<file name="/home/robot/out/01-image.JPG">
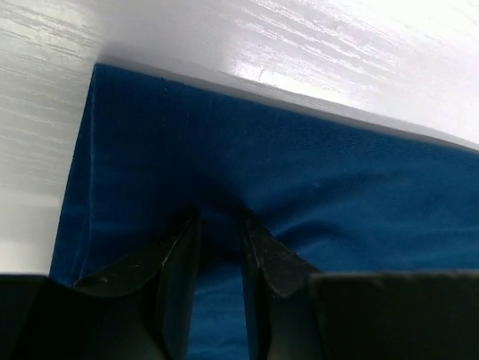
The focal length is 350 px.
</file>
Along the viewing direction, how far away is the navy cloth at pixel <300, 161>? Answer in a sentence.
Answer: The range from the camera to the navy cloth at pixel <300, 161> is 137 mm.
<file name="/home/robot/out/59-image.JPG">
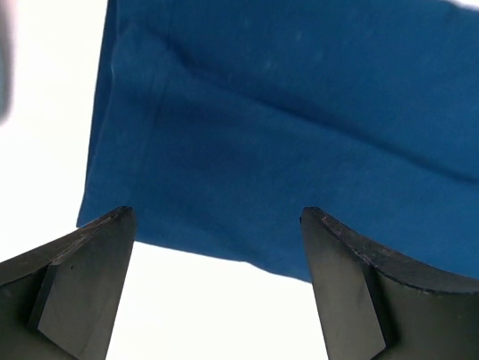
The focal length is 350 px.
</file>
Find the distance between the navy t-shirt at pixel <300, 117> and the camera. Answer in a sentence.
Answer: The depth of the navy t-shirt at pixel <300, 117> is 192 mm.
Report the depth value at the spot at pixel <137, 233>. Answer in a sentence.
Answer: The distance between the camera and the spot at pixel <137, 233> comes out to 208 mm.
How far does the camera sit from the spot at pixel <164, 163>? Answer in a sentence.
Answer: The range from the camera to the spot at pixel <164, 163> is 194 mm.
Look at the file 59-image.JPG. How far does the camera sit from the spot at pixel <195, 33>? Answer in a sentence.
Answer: In camera coordinates, the spot at pixel <195, 33> has a depth of 175 mm.
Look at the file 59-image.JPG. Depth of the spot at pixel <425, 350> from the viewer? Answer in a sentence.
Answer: Measured from the camera, the spot at pixel <425, 350> is 60 mm away.
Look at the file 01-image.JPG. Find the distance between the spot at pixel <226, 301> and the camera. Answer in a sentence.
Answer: The image puts the spot at pixel <226, 301> at a depth of 196 mm.
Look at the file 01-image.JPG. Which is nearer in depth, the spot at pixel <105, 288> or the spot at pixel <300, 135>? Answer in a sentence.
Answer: Of the two, the spot at pixel <105, 288> and the spot at pixel <300, 135>, the one nearest the camera is the spot at pixel <105, 288>.
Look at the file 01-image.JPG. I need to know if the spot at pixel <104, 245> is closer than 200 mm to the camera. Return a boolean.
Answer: true
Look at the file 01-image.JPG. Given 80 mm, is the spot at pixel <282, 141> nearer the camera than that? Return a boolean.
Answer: false
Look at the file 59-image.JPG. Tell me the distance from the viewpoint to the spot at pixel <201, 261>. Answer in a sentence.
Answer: The image puts the spot at pixel <201, 261> at a depth of 232 mm.
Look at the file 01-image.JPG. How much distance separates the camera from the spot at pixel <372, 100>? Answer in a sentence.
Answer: Seen from the camera, the spot at pixel <372, 100> lies at a depth of 130 mm.
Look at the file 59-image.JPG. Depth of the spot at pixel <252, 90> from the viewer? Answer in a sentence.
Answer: The distance between the lens and the spot at pixel <252, 90> is 188 mm.
